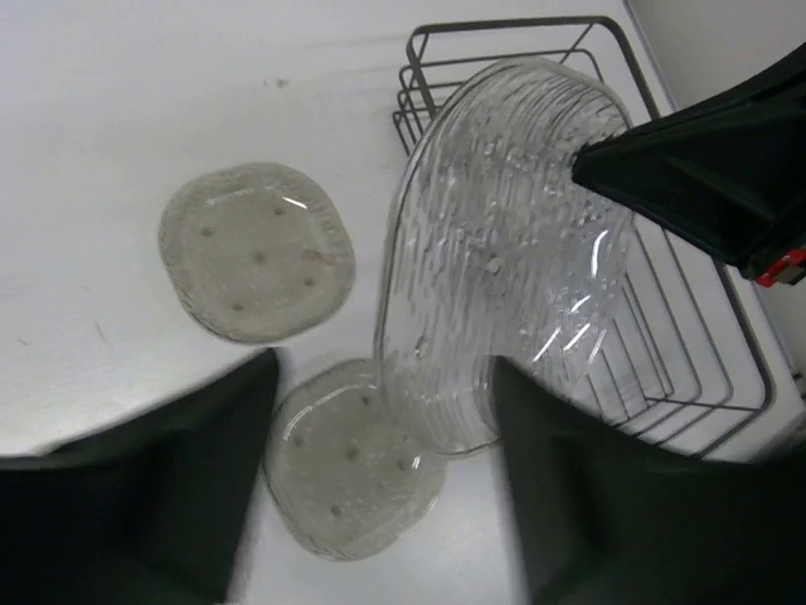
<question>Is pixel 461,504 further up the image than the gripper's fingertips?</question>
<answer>no</answer>
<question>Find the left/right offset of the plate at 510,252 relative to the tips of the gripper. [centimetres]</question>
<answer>4.9 cm right</answer>
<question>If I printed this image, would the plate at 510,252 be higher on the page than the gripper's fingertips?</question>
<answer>yes</answer>
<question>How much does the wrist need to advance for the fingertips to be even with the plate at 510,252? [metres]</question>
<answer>around 0.062 m</answer>
